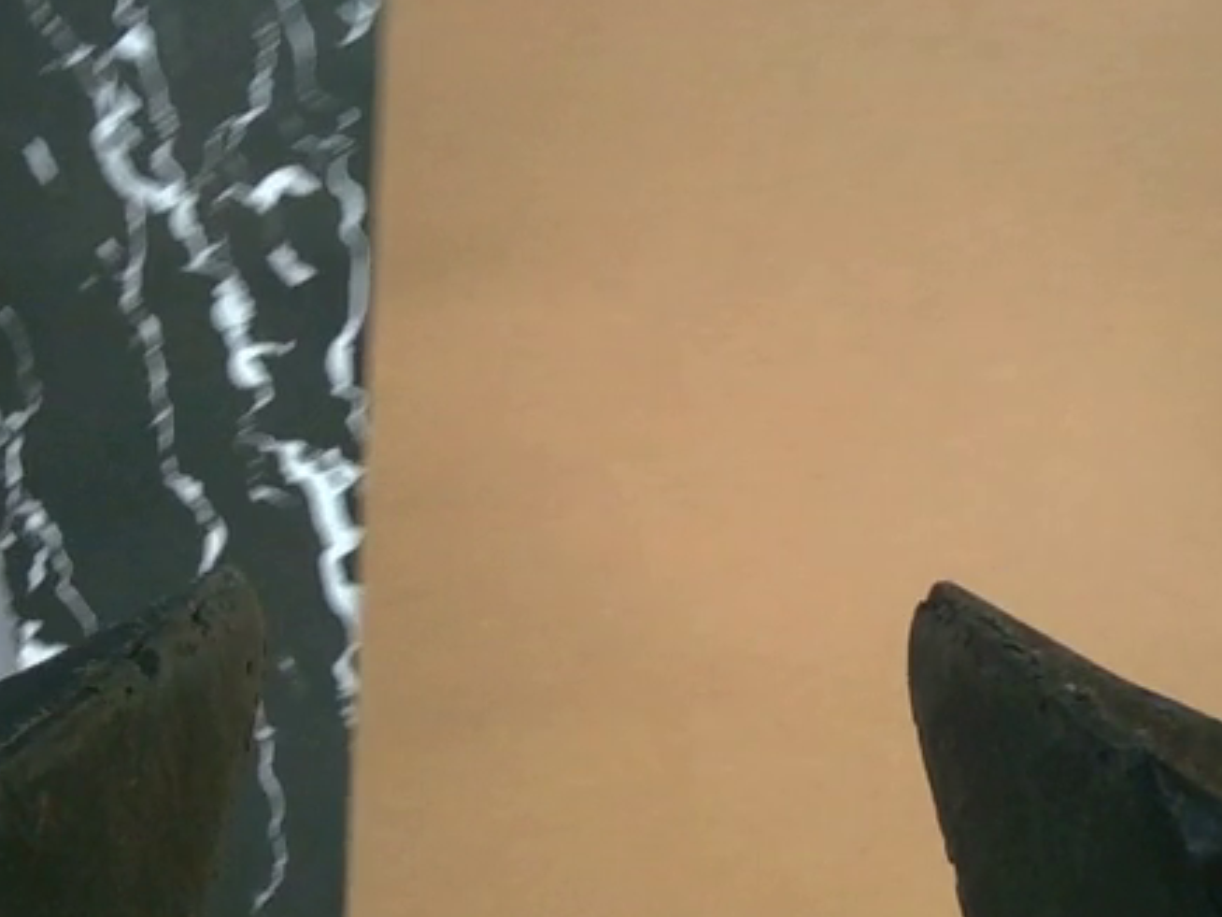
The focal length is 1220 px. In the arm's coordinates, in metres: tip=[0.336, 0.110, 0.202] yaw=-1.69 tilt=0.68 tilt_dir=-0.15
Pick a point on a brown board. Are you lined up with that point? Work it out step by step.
Brown board: pixel (965, 93)
Going straight down, the gripper lands at: (574, 383)
Error right in the image ≈ 0.101 m
Error up in the image ≈ 0.076 m
Image right, in the arm's axes = (cos(yaw), sin(yaw)) = (cos(-1.69), sin(-1.69)) = (-0.119, -0.993)
Image up, in the arm's axes = (-sin(yaw), cos(yaw)) = (0.993, -0.119)
Move = error right × image right + error up × image up = 0.101 × (-0.119, -0.993) + 0.076 × (0.993, -0.119) = (0.063, -0.109) m
Target = tip + move = (0.336, 0.110) + (0.063, -0.109) = (0.399, 0.001) m
Distance to move = √(0.063² + (-0.109)²) = 0.126 m
Lined up (within 0.02 m)? 0.126 ≥ 0.02, so no
